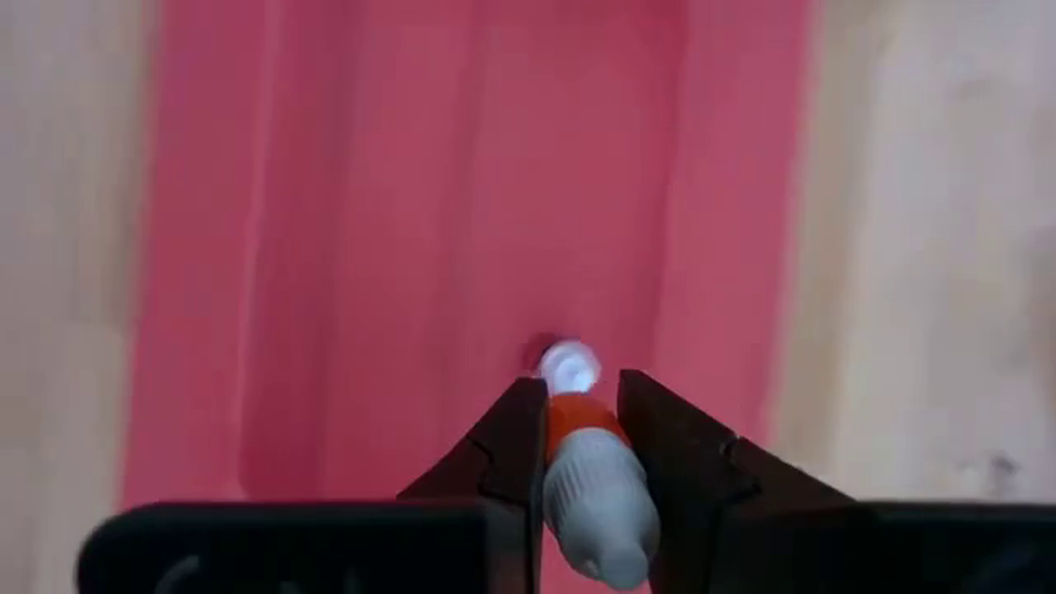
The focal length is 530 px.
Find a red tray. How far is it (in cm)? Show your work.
Position in the image: (467, 175)
Endpoints: (144, 252), (782, 252)
Size in the image = 782 − 144 = 638 px
True size ≈ 24.5 cm
Distance = focal length × true size / size in the image = 530 × 24.5 / 638 = 20.4 cm
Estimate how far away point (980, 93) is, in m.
0.25
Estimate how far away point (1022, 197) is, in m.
0.26
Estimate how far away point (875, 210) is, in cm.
24.0
